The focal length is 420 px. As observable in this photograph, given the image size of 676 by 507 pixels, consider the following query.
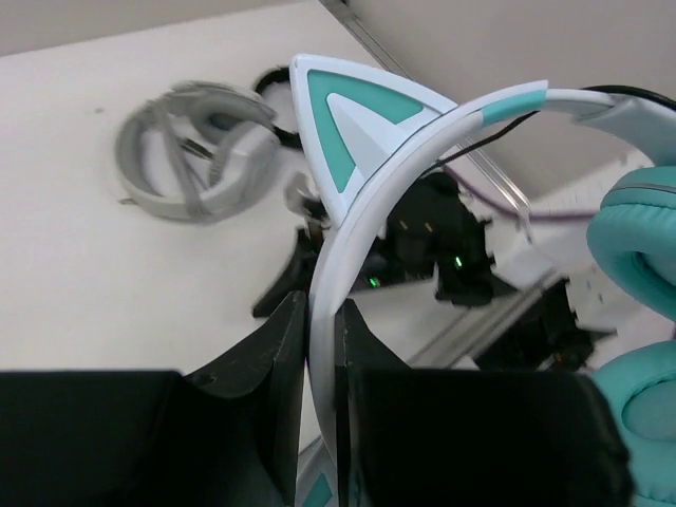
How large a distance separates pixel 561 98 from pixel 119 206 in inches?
21.45

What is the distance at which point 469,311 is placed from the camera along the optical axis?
62.1 centimetres

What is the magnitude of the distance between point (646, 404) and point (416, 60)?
0.871 m

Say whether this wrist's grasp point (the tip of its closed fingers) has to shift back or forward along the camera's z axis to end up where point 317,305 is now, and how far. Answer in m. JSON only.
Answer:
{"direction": "back", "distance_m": 0.022}

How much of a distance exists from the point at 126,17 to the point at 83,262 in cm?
43.0

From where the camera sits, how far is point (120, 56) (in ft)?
2.161

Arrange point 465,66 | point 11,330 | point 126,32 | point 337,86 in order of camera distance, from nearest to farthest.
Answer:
point 337,86 → point 11,330 → point 126,32 → point 465,66

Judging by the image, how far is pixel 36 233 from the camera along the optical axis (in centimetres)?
49.6

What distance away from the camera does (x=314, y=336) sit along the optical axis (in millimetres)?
127

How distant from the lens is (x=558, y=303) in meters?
0.511

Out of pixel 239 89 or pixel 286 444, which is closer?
pixel 286 444

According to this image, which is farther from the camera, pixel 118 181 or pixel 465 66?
pixel 465 66

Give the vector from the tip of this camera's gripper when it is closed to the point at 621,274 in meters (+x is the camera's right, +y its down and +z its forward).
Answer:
(0.132, -0.009, 0.033)

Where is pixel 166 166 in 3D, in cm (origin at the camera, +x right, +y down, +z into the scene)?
(-24.2, -12.8, 58.3)

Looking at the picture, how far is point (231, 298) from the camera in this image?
527mm

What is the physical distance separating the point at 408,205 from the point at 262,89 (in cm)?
40.9

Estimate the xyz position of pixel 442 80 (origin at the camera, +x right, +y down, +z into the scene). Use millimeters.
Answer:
(216, -367, 859)

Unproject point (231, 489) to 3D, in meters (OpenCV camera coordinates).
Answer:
(-0.015, 0.033, 0.059)

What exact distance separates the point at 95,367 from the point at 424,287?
0.433 metres

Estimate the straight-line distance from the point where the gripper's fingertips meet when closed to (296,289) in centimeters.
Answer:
29.3

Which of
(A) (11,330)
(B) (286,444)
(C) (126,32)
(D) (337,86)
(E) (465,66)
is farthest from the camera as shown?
(E) (465,66)

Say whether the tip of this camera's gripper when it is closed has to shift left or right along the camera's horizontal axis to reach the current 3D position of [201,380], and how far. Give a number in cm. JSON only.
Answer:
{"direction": "left", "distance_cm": 1.8}

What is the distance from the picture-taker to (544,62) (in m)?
0.690

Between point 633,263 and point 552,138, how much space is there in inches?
26.02

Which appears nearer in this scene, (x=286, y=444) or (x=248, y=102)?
(x=286, y=444)

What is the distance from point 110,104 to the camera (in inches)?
24.11

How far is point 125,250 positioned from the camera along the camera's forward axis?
20.34 inches
